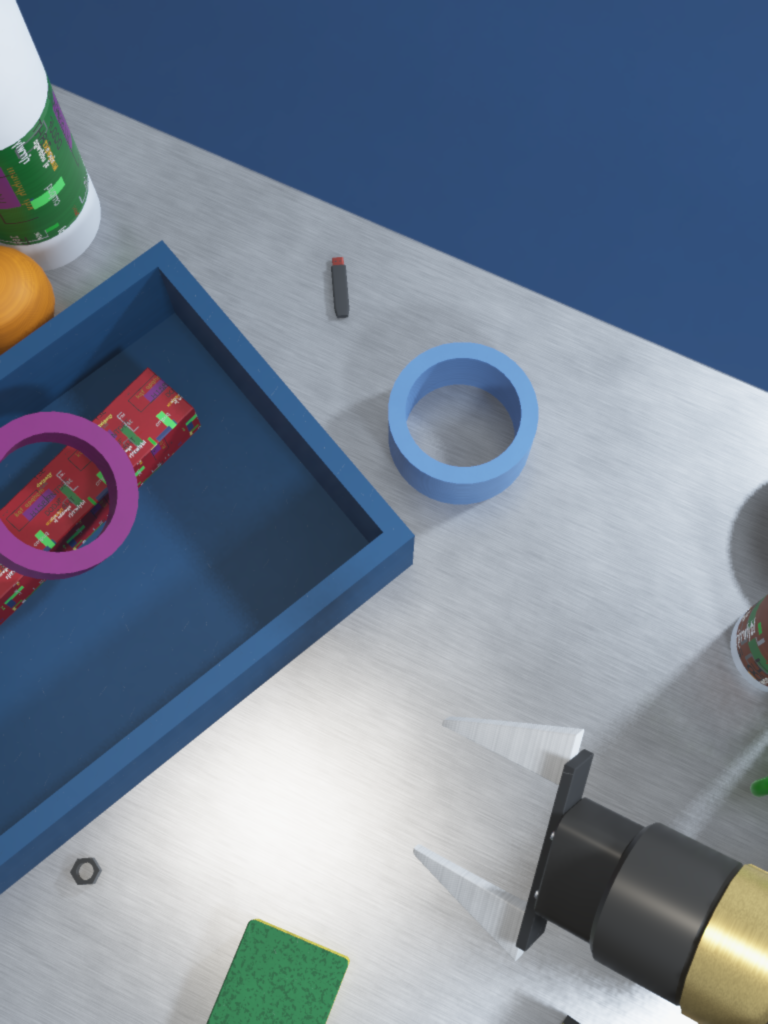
depth of the point at (369, 30) Answer: 209.5 centimetres
Estimate the distance from the camera to the nut at (77, 867). Answer: 82.6 centimetres
Depth of the plug at (340, 287) from the viewer? Answer: 93.5 centimetres
Depth of the point at (622, 530) from the viewer? Answer: 89.2 centimetres
How far is the point at (143, 551) from where the picture was taken? Answer: 88.6 centimetres
I'd like the distance from the camera to the point at (325, 940). Answer: 82.1 centimetres
Measure how far the point at (294, 596) and the nut at (77, 867) are from each other. Answer: 21.8 centimetres
